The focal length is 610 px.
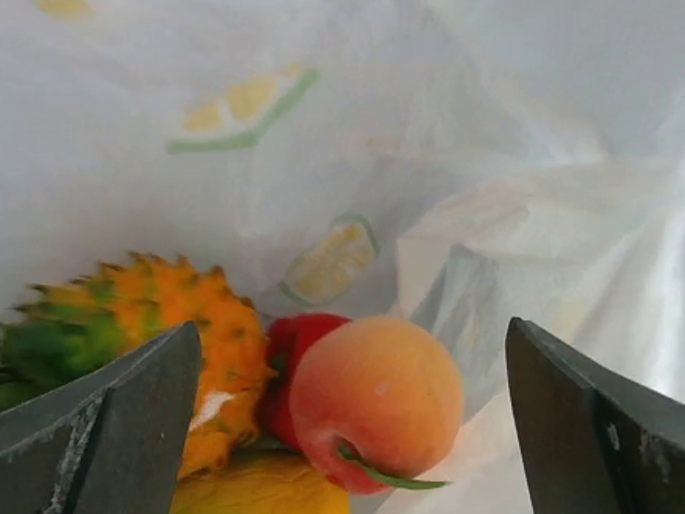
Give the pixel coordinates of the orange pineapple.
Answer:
[143, 338]

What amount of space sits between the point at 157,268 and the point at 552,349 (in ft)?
0.621

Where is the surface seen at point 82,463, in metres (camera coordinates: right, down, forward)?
(-0.037, 0.030, 0.087)

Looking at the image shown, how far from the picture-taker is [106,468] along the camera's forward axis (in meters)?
0.095

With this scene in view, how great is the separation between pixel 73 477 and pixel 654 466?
7.7 centimetres

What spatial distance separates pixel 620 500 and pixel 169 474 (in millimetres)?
87

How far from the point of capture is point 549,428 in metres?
0.115

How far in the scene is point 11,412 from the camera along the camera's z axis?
9.3 cm

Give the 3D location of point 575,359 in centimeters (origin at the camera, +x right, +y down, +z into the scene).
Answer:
(4.5, 2.0, 11.4)

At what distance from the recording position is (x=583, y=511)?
98 mm

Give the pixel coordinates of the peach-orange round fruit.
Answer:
[375, 395]

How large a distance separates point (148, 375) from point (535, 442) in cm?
7.8

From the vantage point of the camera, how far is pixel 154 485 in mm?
116

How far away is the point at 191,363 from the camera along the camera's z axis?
142 mm

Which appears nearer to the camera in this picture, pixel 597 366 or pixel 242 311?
pixel 597 366

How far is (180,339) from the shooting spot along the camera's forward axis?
0.134 meters

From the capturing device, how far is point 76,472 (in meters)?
0.085
